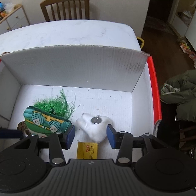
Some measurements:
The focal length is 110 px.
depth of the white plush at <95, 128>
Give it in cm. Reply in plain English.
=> The white plush at <95, 128> is at a depth of 16.9cm.
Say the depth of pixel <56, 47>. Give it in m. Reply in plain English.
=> The range from the camera to pixel <56, 47> is 0.150m.
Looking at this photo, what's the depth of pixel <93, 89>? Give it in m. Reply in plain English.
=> Pixel <93, 89> lies at roughly 0.237m from the camera.
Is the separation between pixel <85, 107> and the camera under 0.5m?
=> Yes.
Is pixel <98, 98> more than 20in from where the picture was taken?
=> No.
